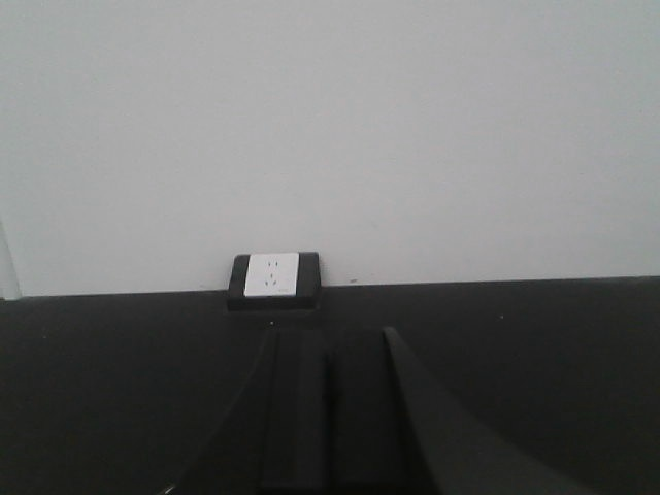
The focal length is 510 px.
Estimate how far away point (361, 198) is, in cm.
82.3
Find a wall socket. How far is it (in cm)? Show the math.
Position in the image: (271, 272)
Edge pixels: (246, 274), (297, 274)
Size in the image = 297 - 246 = 51 px
Real size ≈ 8.4 cm
Distance from the camera = focal length * real size / size in the image = 510 * 8.4 / 51 = 84.0 cm
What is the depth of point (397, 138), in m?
0.788
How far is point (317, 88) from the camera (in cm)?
77.5
